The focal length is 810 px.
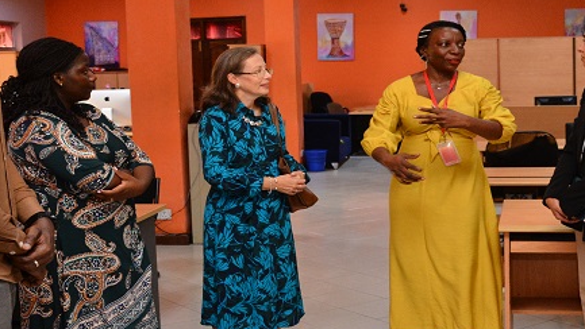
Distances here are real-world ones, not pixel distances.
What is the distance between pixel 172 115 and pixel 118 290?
12.7 ft

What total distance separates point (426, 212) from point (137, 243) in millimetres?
1305

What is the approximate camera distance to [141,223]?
4089 millimetres

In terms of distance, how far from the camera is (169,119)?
6851 mm

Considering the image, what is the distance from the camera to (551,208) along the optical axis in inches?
128

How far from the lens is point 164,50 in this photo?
676cm

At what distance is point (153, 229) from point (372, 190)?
5.83 meters

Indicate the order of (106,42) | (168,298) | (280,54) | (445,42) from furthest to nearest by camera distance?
1. (106,42)
2. (280,54)
3. (168,298)
4. (445,42)

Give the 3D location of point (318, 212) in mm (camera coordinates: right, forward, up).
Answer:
(274, 8520, -505)

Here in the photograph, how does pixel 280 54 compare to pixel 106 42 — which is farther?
pixel 106 42

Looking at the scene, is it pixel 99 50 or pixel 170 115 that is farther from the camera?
pixel 99 50

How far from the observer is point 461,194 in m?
3.63

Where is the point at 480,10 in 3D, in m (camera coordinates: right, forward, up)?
(3.38, 14.31, 2.79)

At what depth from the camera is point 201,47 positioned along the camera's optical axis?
1548 cm

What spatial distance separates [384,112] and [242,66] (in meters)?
0.69

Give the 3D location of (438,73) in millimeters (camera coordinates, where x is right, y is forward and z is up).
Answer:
(678, 3710, 424)

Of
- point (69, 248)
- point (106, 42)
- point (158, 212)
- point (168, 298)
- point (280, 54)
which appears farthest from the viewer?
point (106, 42)

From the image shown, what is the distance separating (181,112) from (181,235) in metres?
1.09

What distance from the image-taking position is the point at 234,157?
3.61 metres

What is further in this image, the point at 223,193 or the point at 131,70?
the point at 131,70

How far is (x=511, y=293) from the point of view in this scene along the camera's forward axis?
3776 millimetres

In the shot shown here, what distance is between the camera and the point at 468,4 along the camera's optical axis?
14.4 meters

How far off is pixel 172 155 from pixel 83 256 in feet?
12.9
